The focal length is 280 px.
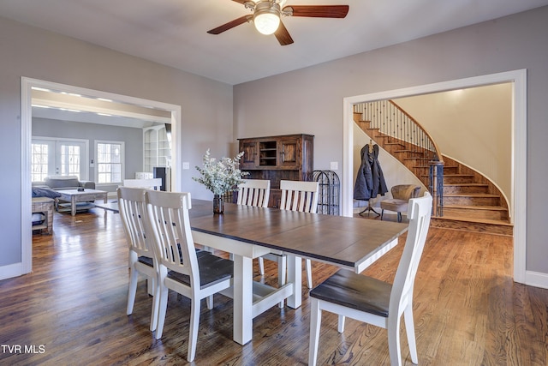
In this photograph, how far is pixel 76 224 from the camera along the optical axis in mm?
5523

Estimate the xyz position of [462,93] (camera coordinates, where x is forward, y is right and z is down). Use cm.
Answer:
(650, 433, -206)

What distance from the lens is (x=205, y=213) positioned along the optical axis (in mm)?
2436

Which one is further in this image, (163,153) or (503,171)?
(163,153)

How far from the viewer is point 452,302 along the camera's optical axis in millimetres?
2355

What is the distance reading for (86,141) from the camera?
938cm

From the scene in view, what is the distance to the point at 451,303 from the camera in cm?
233

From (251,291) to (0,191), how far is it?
2.89 meters

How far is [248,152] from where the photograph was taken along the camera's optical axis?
4.77m

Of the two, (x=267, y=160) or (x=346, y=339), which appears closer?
(x=346, y=339)

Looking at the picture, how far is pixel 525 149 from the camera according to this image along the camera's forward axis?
275 cm

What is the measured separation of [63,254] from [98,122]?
7.27 meters

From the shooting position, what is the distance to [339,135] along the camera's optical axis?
4035 millimetres

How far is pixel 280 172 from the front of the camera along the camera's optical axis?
4672mm

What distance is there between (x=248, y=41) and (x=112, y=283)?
3019mm

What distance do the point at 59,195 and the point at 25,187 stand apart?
4.73 m

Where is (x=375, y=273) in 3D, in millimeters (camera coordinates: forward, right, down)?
(3014, 1079, 965)

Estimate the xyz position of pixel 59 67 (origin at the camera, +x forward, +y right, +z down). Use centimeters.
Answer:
(320, -242, -131)

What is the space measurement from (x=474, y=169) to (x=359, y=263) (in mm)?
6587

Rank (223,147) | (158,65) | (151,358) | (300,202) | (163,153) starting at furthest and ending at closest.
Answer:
(163,153), (223,147), (158,65), (300,202), (151,358)

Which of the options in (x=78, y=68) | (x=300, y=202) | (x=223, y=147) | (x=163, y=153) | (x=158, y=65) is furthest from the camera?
(x=163, y=153)

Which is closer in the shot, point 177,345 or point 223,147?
point 177,345

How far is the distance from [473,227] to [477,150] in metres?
2.31
